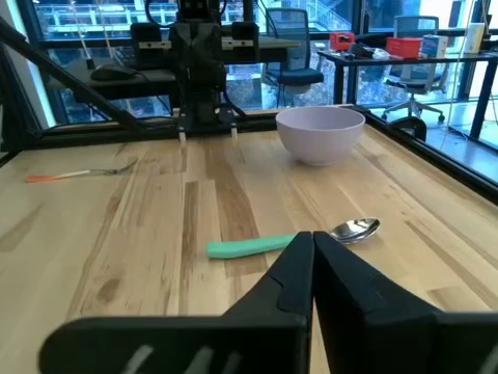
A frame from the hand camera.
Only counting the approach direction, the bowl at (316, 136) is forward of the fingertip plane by 417 mm.
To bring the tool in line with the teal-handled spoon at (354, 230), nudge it right.
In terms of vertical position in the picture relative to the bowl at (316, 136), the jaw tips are further down.
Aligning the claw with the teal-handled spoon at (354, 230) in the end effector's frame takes 70 mm to the right and 123 mm down.
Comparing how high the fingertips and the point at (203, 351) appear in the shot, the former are higher.
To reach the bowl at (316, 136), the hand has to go right.
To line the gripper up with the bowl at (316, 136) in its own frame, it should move 41 mm to the right and 53 mm down.
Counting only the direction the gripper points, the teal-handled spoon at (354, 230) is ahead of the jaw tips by 244 mm.
